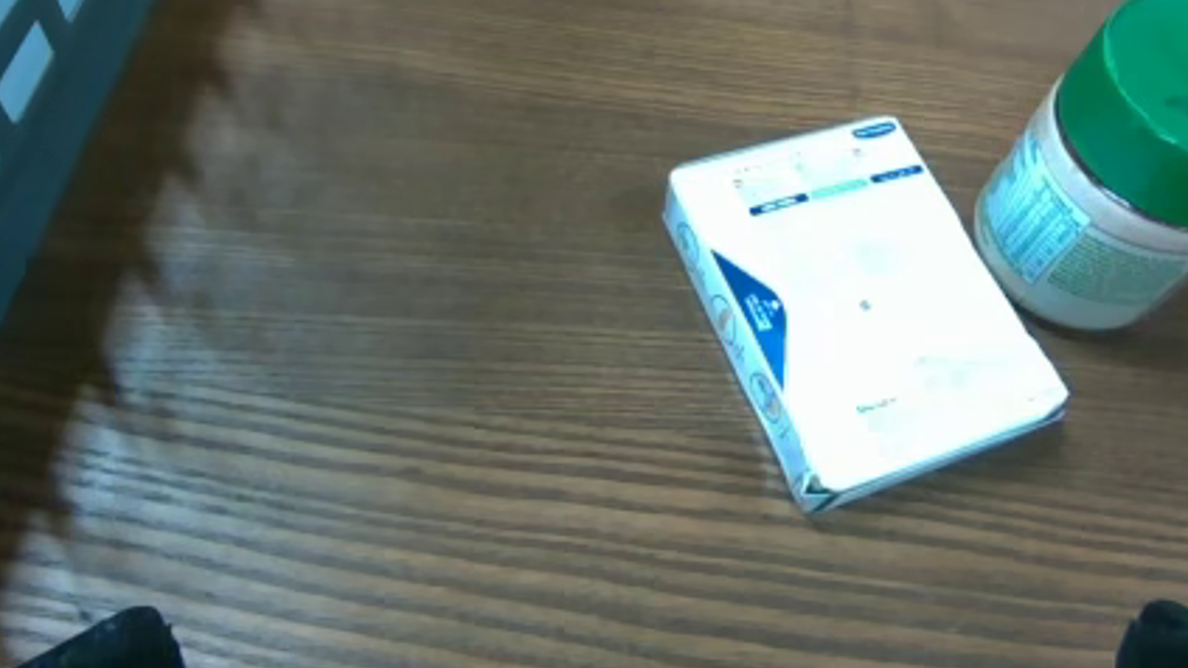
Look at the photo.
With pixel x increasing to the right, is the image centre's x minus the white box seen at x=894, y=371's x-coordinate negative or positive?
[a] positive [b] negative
b
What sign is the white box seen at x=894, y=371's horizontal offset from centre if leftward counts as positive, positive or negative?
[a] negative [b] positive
a
